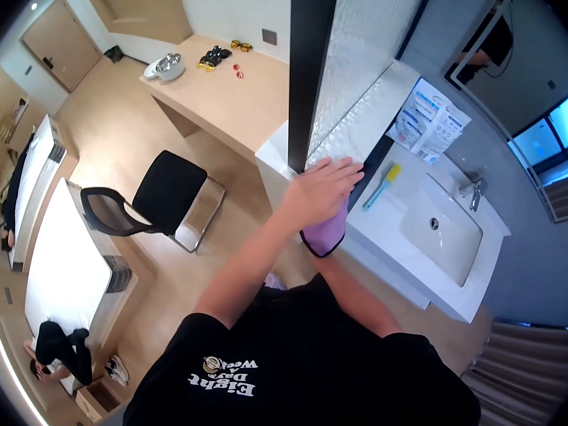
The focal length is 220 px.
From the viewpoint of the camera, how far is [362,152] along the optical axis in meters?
0.441

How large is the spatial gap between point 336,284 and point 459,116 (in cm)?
70.3

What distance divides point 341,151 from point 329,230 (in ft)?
0.600

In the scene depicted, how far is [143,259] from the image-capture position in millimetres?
1444

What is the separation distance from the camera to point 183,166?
1185 millimetres

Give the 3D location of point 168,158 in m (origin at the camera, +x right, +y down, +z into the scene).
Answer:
(-0.723, -0.341, 1.200)

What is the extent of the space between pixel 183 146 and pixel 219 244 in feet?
2.913

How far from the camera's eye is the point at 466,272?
66.9cm

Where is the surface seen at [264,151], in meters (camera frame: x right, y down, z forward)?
(-0.041, -0.127, 0.441)

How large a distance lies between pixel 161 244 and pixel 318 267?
135.0cm

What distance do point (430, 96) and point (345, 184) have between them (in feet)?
1.737

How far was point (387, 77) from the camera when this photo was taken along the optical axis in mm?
500

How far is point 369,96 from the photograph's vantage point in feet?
1.568

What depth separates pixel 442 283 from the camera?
0.660 m

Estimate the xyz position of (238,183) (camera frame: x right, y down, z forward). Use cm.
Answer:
(-32.0, -21.1, 152.1)

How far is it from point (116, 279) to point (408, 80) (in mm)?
1771

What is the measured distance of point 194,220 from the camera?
1584mm

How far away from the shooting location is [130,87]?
1.977 m
